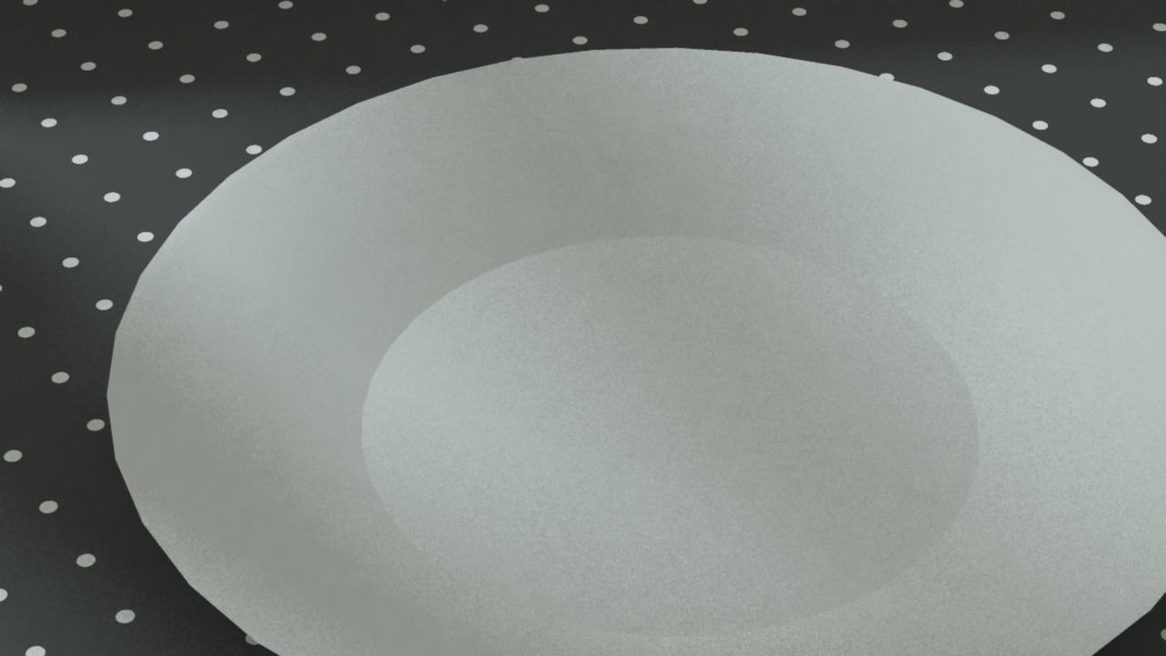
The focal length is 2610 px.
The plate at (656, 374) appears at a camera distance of 40.0 cm.
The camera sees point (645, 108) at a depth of 44.0 cm.
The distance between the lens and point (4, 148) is 45.5 cm.
